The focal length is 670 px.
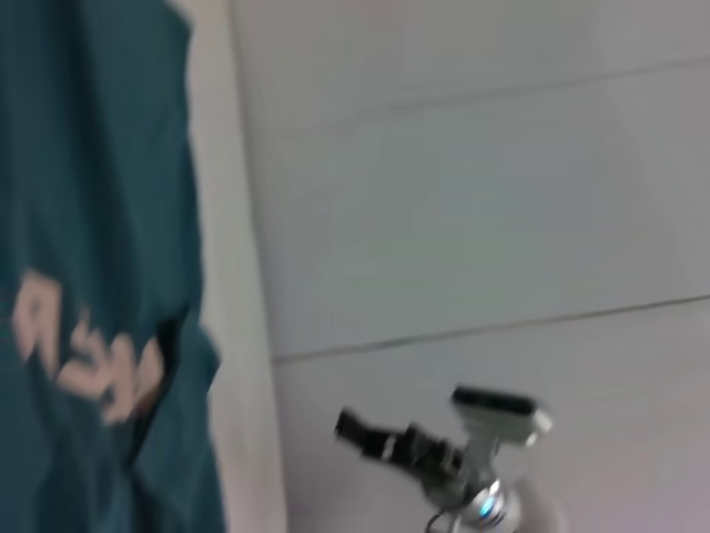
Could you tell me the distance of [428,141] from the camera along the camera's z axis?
42.51 inches

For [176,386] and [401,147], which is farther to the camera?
[401,147]

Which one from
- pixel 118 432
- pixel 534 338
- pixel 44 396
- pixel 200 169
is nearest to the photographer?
pixel 44 396

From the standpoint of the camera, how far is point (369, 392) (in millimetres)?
967

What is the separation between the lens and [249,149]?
3.607 feet

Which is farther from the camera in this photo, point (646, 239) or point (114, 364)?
point (646, 239)

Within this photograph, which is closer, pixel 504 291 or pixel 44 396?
pixel 44 396

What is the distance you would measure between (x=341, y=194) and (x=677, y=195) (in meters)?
0.503

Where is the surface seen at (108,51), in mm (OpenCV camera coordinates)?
(-170, -156, 486)

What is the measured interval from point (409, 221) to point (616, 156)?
0.331m

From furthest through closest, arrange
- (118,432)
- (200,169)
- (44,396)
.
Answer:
(200,169) → (118,432) → (44,396)

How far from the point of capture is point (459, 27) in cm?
113.8

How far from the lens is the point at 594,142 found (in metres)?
1.056

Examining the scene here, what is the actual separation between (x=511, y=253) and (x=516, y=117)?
23.1 cm

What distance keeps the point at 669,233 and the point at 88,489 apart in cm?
91.9

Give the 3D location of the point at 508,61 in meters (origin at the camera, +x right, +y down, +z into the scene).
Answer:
(0.263, -0.342, 1.111)

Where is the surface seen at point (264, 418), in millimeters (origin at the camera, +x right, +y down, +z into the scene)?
(-105, 187, 859)

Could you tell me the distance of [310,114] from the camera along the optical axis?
3.649 feet

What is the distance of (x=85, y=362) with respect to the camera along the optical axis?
0.357 m

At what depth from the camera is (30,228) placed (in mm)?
322

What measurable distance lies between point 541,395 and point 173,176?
0.606 m

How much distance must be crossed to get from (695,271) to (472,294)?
1.040 ft

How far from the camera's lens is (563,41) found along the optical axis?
1.115 meters
